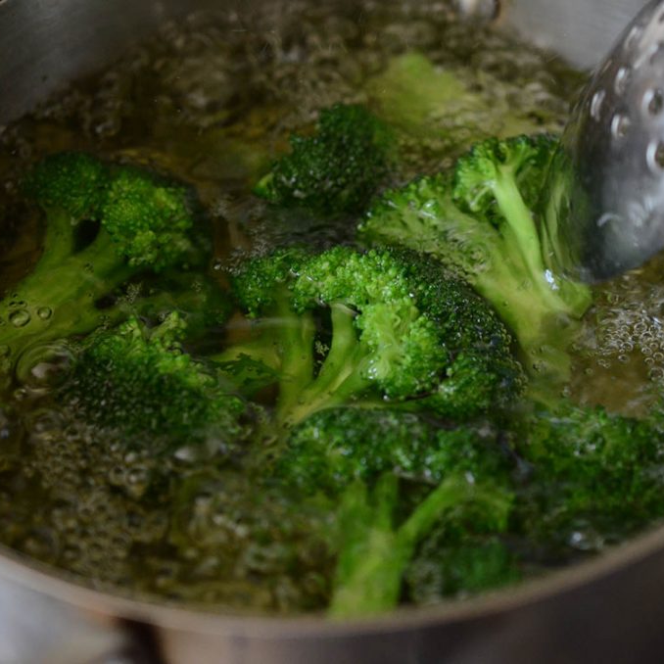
### Could you estimate how far pixel x=619, y=254 is from the camera, in inches? Use a full sentence.
Along the camera's viewing axis, pixel x=619, y=254 is 12.6 in out.

### How far does the camera sit from the broccoli floret located at x=372, y=334, in inches? Use a full sentence.
The estimated depth of the broccoli floret located at x=372, y=334 from the camera is 13.0 in.

### In this picture, how far from the camera is the broccoli stem located at x=45, y=301, in inches? Use a full sentence.
The distance from the camera to the broccoli stem located at x=45, y=301 is 13.6 in.

